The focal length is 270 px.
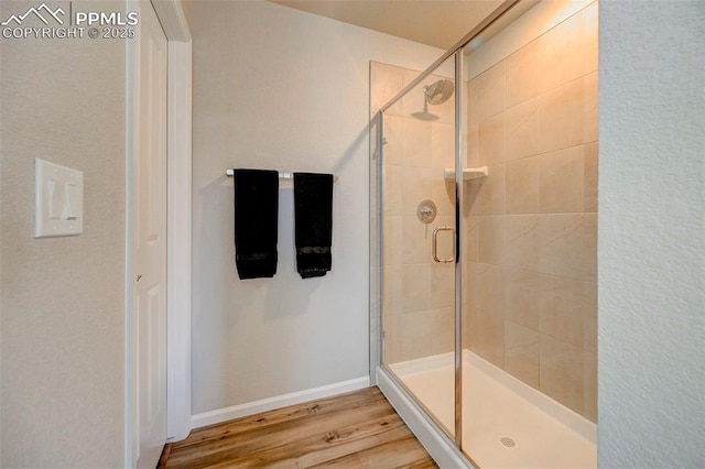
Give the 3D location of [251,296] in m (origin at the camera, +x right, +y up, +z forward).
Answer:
(-0.59, -0.37, 1.59)

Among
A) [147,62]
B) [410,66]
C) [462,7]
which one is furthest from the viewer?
[410,66]

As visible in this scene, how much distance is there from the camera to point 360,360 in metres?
1.85

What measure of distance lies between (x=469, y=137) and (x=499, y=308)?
1216mm

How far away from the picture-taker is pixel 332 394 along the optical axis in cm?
175

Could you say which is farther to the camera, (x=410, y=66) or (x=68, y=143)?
(x=410, y=66)

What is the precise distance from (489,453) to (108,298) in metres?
1.67

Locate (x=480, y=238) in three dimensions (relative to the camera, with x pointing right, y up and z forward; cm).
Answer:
(94, -3, 198)

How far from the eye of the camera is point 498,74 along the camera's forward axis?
1.80 m

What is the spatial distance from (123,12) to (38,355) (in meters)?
0.84

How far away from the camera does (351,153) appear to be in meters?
1.79

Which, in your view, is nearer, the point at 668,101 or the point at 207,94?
the point at 668,101

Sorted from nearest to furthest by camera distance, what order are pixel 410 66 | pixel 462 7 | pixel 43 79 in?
pixel 43 79
pixel 462 7
pixel 410 66

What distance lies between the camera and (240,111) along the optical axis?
5.06 feet

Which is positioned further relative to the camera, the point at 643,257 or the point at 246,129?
the point at 246,129

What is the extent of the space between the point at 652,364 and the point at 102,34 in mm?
1194

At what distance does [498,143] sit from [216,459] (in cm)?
240

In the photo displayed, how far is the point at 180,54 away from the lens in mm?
1355

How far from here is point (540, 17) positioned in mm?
1547

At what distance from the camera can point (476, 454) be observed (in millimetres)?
1263

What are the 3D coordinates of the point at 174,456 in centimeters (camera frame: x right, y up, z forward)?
(-86, -108, 131)

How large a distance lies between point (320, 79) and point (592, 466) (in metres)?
2.45

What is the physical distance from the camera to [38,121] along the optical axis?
434mm
